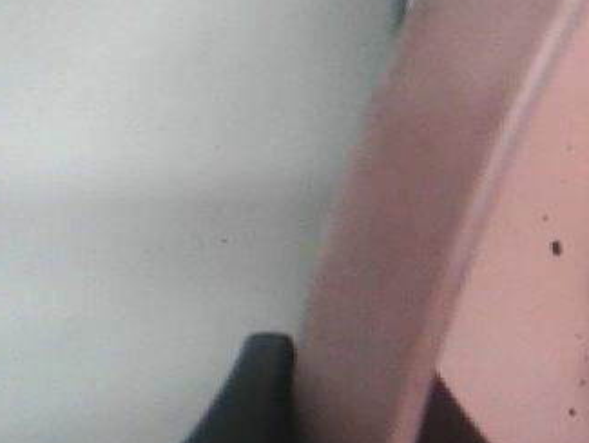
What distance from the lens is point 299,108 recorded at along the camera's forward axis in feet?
0.742

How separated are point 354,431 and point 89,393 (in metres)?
0.139

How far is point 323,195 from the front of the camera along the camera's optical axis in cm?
23.5

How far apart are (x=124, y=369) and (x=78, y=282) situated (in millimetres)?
25

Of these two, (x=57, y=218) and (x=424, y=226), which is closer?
(x=424, y=226)

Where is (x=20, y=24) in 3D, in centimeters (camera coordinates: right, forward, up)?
(-5.5, 18.5, 4.0)

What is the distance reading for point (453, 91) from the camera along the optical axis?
0.080 meters

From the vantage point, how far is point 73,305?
206 millimetres

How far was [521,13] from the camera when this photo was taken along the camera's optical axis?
77 mm

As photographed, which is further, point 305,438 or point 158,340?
point 158,340

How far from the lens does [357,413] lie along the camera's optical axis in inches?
3.41

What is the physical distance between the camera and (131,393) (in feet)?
0.719

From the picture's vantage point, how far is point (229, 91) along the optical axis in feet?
0.703

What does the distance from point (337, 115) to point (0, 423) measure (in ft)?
0.351

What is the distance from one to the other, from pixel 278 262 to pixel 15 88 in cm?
7.8

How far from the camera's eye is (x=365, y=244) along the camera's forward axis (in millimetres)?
87

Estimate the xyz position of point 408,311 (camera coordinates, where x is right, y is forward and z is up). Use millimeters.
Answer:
(10, 81, -8)

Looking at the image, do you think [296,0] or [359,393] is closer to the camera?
[359,393]

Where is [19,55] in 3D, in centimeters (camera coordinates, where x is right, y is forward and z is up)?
(-5.6, 18.7, 3.4)

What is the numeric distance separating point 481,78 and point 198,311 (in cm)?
15.5

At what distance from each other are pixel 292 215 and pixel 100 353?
0.187 ft
